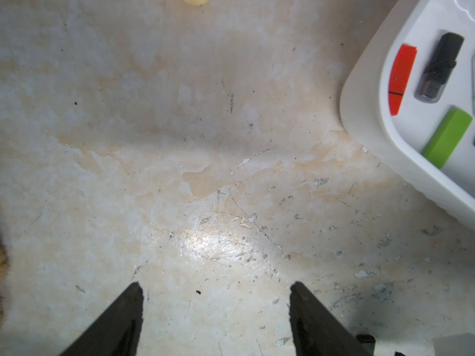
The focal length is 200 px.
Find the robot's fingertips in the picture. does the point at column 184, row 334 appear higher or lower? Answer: lower
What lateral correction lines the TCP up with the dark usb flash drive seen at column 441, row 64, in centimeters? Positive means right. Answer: 19.6
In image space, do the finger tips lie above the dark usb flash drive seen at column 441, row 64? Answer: no
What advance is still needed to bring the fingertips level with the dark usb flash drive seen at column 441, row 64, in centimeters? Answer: 14.1
